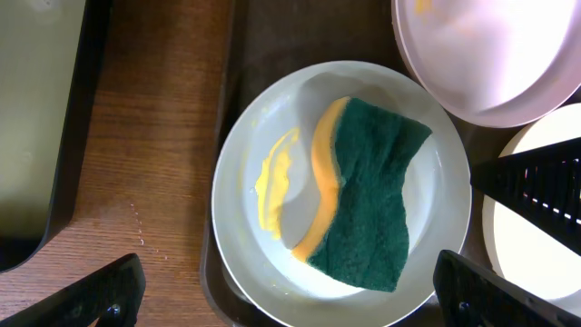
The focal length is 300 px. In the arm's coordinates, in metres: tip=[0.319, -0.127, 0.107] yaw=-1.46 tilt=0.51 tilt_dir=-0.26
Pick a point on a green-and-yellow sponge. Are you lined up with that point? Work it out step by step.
Green-and-yellow sponge: pixel (369, 190)
Spot straight below the gripper: (257, 215)
Error right in the picture ≈ 0.067 m
Error up in the picture ≈ 0.020 m
Picture right, in the arm's axes = (cos(yaw), sin(yaw)) = (cos(-1.46), sin(-1.46)) = (0.111, -0.994)
Picture up, in the arm's axes = (-sin(yaw), cos(yaw)) = (0.994, 0.111)
Move = error right × picture right + error up × picture up = 0.067 × (0.111, -0.994) + 0.020 × (0.994, 0.111) = (0.027, -0.064) m
New position = tip + move = (0.319, -0.127) + (0.027, -0.064) = (0.346, -0.191) m
Length of the move = √(0.027² + (-0.064)²) = 0.069 m
Lined up (within 0.02 m)? 0.069 ≥ 0.02, so no
